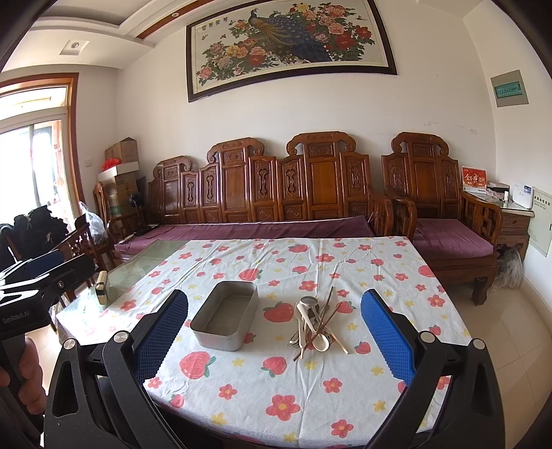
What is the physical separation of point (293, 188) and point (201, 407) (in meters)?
1.472

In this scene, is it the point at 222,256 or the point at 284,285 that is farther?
the point at 222,256

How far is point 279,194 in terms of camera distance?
5.241ft

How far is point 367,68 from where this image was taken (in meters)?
1.149

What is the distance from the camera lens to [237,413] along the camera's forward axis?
0.268 meters

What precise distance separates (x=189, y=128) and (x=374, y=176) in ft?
5.459

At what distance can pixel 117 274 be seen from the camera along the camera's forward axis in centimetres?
80.0

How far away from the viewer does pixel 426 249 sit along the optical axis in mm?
881

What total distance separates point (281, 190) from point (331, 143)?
52.5 cm

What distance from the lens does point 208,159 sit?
1.717 m

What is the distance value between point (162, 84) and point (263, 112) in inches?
48.74

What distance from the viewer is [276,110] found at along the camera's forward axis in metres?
1.476

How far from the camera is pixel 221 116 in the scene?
62.68 inches

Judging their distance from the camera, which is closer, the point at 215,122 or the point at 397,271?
the point at 397,271

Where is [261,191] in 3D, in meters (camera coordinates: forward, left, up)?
(1.635, 0.102, 0.320)

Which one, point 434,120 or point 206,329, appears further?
point 434,120

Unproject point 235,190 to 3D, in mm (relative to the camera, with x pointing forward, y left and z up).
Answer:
(1694, 324, 350)

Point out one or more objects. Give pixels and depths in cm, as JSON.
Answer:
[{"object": "small wooden brush-like block", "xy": [102, 283], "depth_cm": 59.7}, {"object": "empty rectangular metal tin", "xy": [226, 316], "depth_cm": 52.9}]
